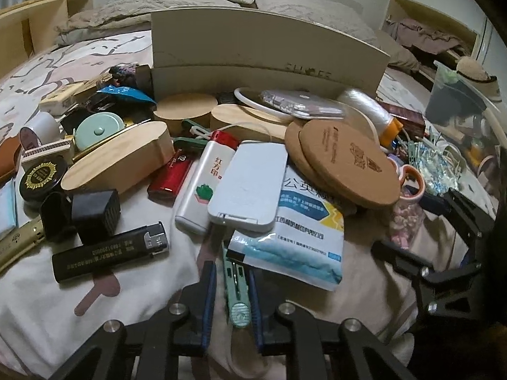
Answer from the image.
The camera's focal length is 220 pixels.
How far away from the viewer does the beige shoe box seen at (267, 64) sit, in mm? About 200 mm from the camera.
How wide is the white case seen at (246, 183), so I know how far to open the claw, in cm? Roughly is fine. The white case seen at (246, 183): about 4 cm.
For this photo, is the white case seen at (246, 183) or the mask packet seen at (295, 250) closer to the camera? The mask packet is in front.
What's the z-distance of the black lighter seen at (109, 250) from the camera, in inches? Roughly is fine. Its depth is about 4 in.
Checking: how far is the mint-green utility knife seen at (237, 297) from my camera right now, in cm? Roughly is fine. Approximately 10 cm.
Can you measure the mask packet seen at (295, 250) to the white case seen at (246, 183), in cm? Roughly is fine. Close to 5 cm.
